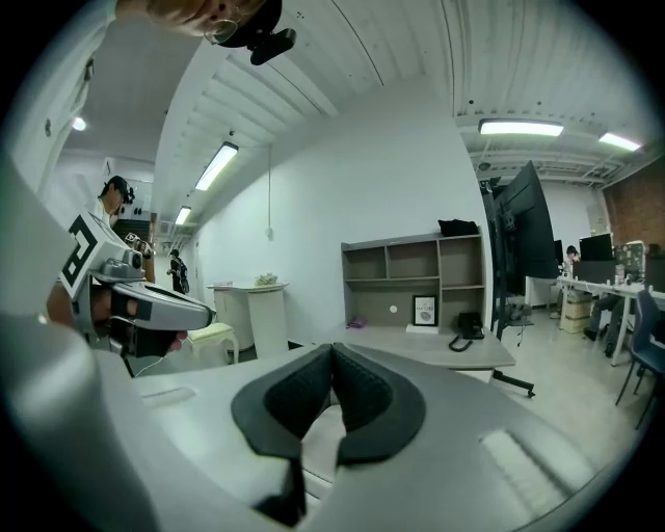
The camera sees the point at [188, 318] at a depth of 11.6 centimeters.
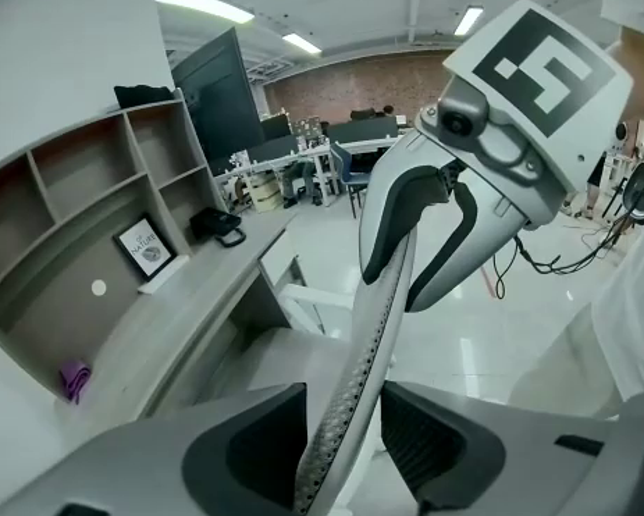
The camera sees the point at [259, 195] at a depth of 324.1 centimeters.
